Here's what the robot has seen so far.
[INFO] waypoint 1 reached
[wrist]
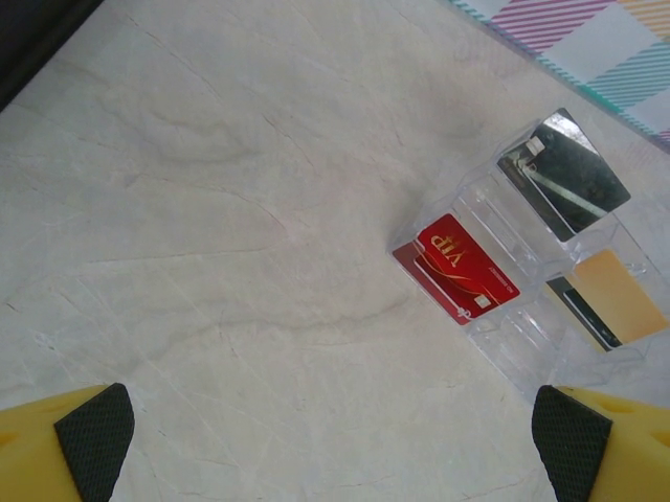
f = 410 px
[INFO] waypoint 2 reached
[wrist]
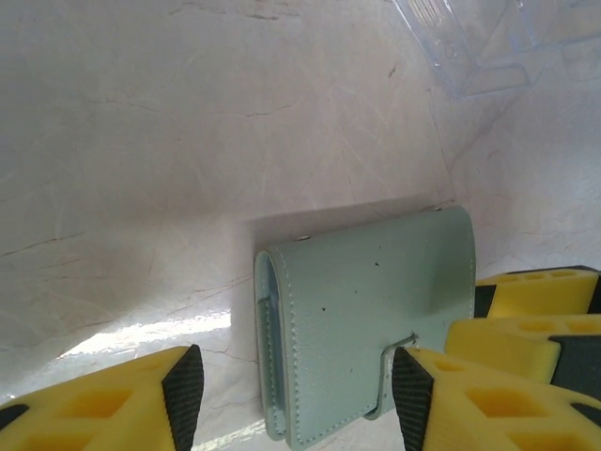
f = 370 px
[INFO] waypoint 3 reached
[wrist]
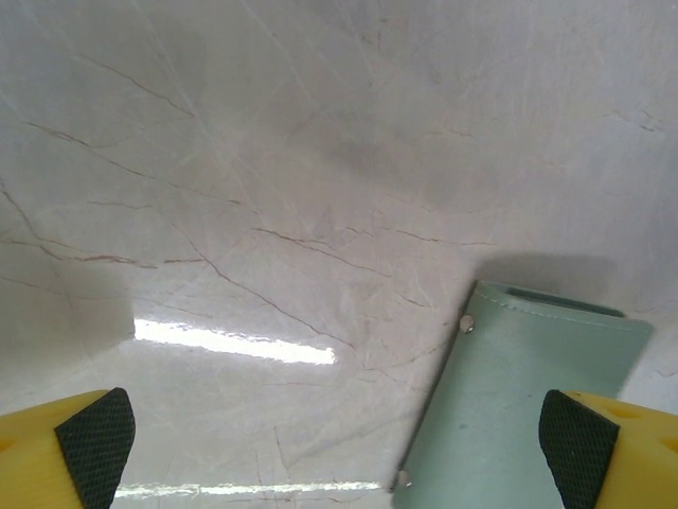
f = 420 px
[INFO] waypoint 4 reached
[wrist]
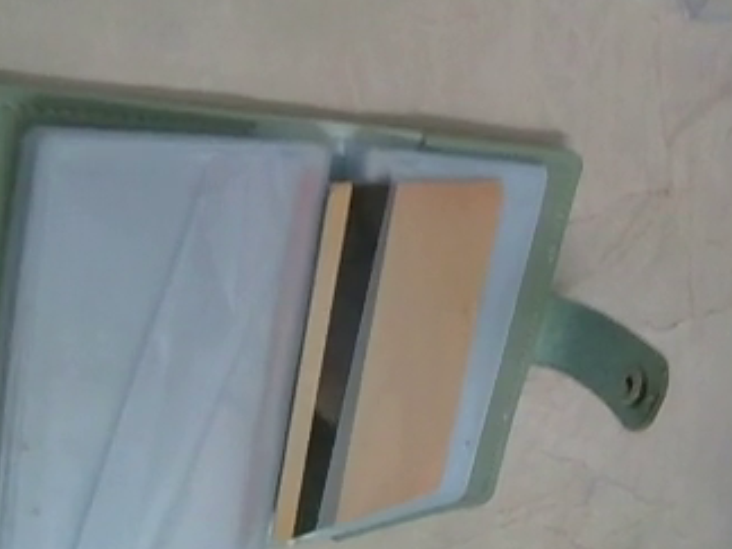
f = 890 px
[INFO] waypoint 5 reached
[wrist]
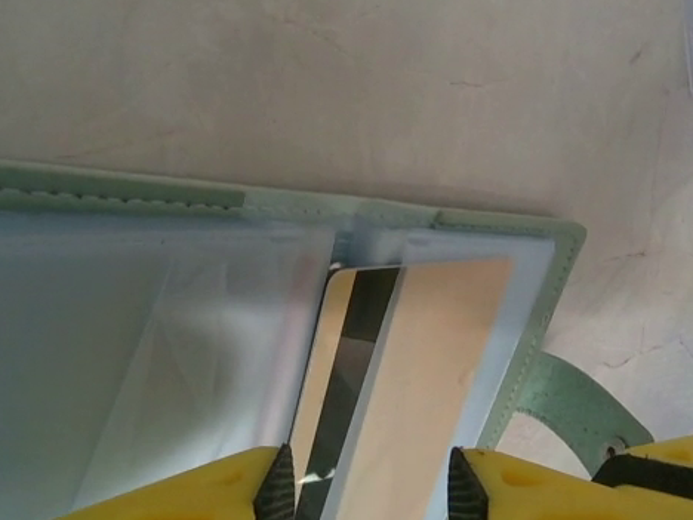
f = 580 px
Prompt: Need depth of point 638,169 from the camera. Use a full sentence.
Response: The estimated depth of point 638,169 from the camera is 168 millimetres.

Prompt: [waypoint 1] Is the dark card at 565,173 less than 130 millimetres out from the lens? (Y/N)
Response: N

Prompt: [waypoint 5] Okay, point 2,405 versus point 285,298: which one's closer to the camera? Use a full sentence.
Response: Measured from the camera, the closer of point 2,405 and point 285,298 is point 2,405.

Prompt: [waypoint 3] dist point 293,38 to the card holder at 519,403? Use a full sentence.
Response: Measured point to point, point 293,38 and the card holder at 519,403 are 147 millimetres apart.

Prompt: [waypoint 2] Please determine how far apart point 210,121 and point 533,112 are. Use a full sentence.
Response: Point 210,121 and point 533,112 sit about 193 millimetres from each other.

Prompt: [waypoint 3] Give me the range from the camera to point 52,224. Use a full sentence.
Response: Along the camera's viewing axis, point 52,224 is 92 millimetres out.

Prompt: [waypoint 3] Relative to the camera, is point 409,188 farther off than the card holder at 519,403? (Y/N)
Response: N

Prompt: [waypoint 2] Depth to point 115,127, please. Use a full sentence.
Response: Seen from the camera, point 115,127 lies at a depth of 92 millimetres.

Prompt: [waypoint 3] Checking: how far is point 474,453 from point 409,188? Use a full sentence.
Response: The actual distance between point 474,453 and point 409,188 is close to 110 millimetres.

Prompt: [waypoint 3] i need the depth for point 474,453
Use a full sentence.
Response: Point 474,453 is at a depth of 163 millimetres.

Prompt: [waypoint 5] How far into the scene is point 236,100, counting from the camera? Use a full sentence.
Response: The photo places point 236,100 at a depth of 88 millimetres.

